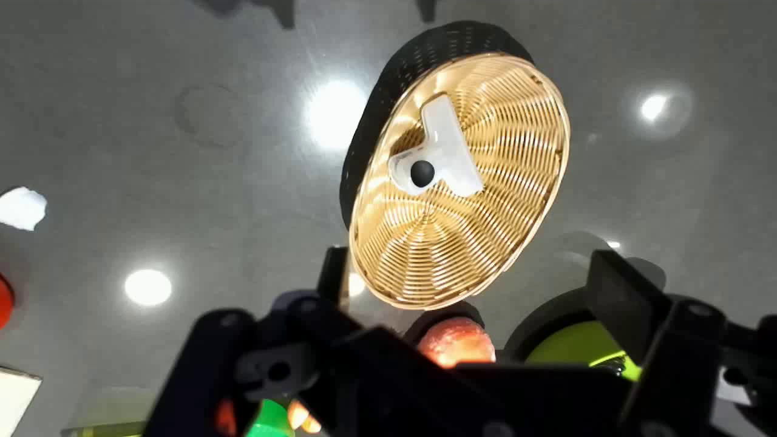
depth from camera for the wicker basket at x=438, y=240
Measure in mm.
approximately 441 mm
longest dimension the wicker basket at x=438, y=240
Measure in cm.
approximately 23.1 cm
